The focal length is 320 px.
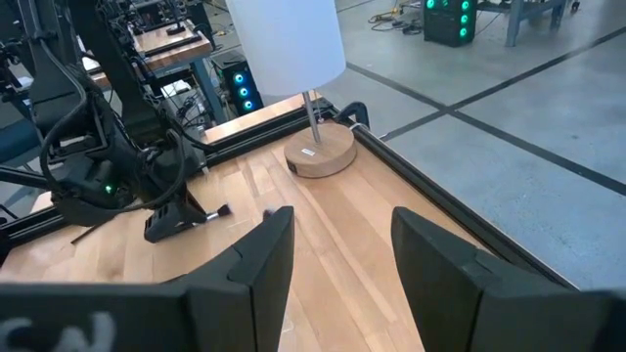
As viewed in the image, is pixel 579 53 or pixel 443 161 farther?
pixel 579 53

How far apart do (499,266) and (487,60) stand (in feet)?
11.904

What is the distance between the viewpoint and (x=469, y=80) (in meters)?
2.829

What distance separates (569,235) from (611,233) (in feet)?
0.526

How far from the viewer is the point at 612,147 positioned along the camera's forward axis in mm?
1825

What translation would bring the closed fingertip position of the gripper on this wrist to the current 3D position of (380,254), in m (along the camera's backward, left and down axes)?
(-0.349, -0.086, 0.096)

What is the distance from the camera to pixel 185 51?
189.7 centimetres

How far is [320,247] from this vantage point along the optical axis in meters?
0.491

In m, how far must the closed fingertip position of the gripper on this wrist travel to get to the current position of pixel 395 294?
0.338

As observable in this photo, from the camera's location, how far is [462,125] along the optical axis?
2317mm

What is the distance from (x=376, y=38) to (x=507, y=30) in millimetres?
1539

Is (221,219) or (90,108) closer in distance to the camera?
(90,108)

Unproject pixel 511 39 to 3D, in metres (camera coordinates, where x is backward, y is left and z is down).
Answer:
(-3.190, -1.999, -1.369)

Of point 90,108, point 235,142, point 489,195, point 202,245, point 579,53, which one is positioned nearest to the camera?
point 90,108

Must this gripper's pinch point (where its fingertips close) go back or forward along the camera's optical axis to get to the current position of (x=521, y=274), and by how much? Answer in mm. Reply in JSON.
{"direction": "back", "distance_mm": 44}

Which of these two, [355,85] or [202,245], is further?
[355,85]

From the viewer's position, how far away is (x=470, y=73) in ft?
9.597

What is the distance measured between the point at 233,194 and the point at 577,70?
313.0 cm

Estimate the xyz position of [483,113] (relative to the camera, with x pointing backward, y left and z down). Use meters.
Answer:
(-2.380, -1.279, -0.459)

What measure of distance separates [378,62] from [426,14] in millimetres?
804

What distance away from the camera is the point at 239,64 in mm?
2809

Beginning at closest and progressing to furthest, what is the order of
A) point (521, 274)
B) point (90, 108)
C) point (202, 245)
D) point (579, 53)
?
point (521, 274)
point (90, 108)
point (202, 245)
point (579, 53)

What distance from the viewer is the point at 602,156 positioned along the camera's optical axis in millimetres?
1780

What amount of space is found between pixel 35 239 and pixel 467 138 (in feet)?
7.461

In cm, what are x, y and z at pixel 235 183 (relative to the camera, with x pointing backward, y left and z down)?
(-67.7, 16.6, 1.8)

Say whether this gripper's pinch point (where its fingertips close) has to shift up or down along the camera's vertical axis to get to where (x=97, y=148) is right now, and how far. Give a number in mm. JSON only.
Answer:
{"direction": "up", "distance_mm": 53}

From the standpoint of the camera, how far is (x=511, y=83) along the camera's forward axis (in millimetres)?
2642
